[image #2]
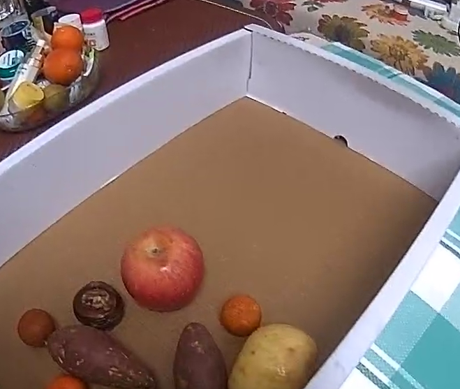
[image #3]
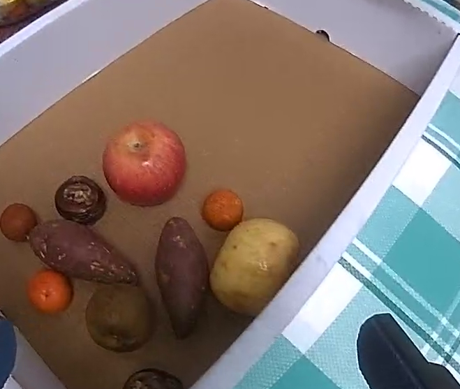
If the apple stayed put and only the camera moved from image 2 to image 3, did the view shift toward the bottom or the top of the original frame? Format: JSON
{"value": "the bottom"}

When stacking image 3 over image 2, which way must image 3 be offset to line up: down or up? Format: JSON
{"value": "down"}

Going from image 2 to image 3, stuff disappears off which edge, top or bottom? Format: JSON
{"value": "top"}

